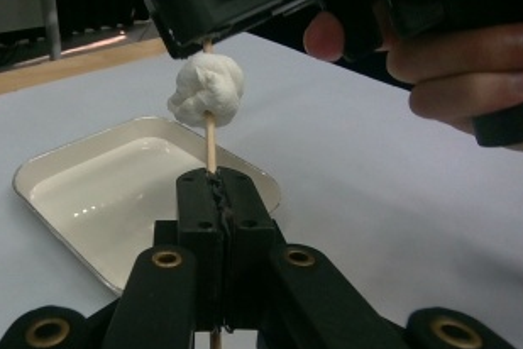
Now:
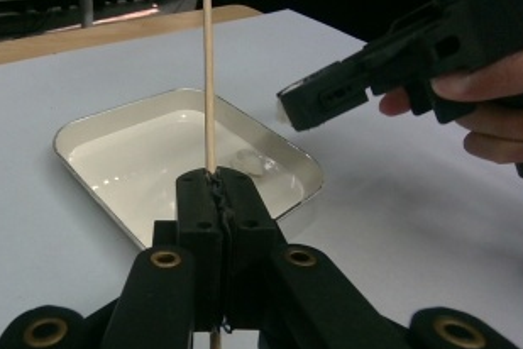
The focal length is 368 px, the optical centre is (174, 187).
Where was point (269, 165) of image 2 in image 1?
hidden
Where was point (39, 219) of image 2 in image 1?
[1, 260]
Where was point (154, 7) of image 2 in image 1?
[122, 34]
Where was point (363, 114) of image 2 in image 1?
[318, 129]
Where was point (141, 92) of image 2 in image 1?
[102, 123]
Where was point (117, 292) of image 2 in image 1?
hidden
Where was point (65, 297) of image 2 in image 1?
hidden
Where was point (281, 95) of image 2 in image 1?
moved
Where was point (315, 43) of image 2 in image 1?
[271, 63]
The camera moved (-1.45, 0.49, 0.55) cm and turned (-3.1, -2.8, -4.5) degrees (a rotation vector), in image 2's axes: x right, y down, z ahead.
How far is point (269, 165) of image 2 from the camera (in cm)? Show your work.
In image 1: hidden, so can't triangulate
Depth: about 28.1 cm
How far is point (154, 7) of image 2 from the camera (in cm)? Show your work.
In image 1: (122, 34)
Lens distortion: small
Without the rotation = (122, 34) rotated by (3.1, 2.8, 4.5) degrees = (152, 8)
Parallax in x = 152 - 154 = -2 px, too small to triangulate
Depth: about 219.0 cm
